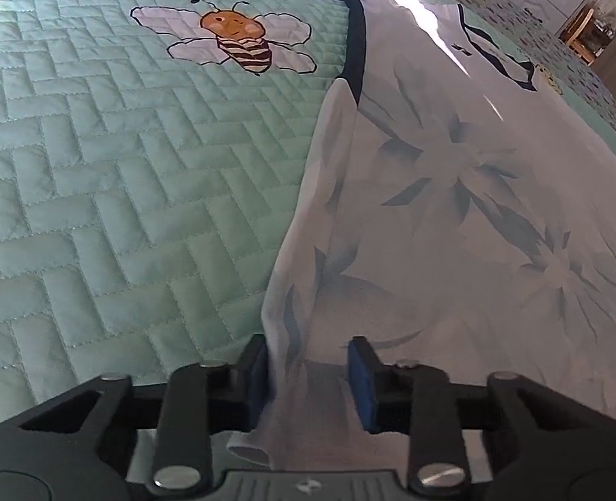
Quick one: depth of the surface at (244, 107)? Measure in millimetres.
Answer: 247
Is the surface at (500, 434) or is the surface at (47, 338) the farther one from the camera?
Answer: surface at (47, 338)
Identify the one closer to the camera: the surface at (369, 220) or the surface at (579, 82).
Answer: surface at (369, 220)
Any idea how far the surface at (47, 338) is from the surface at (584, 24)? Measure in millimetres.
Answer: 4826
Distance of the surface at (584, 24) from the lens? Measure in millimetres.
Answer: 3357
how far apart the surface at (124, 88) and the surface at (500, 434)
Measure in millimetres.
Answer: 228
